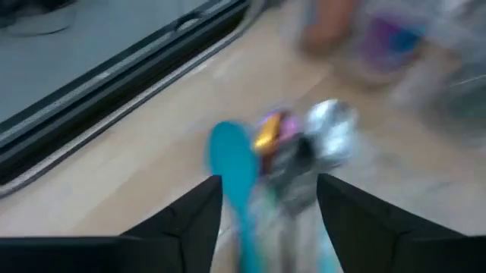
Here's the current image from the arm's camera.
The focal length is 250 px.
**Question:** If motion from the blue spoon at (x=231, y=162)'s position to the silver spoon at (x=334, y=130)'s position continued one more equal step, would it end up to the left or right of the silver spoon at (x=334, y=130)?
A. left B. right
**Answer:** B

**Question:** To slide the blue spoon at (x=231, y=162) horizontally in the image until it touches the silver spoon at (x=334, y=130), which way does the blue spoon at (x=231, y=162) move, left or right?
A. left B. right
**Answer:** B

